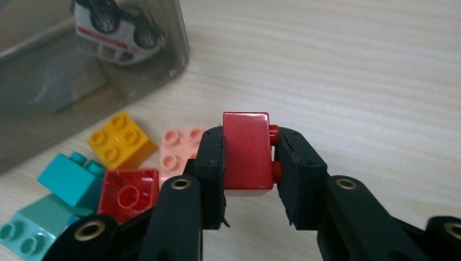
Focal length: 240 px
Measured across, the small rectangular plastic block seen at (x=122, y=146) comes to 3.0 centimeters.
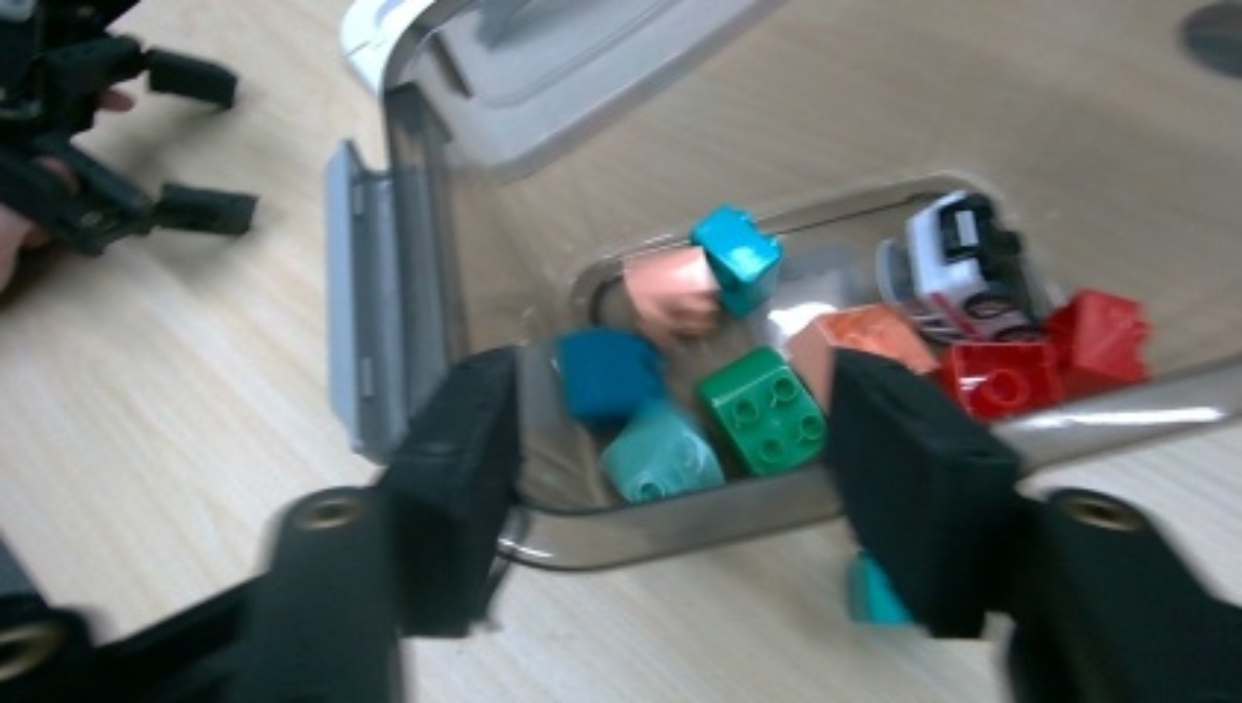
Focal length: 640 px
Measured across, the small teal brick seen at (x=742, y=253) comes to 2.4 centimeters.
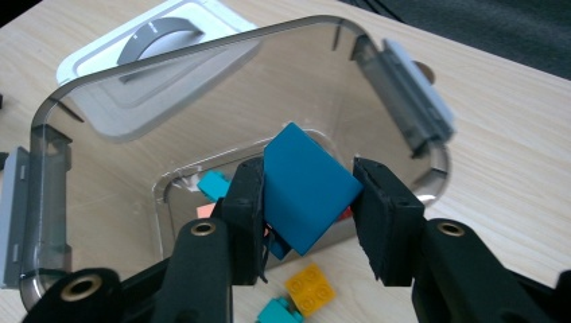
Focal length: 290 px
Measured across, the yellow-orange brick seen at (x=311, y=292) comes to 3.2 centimeters.
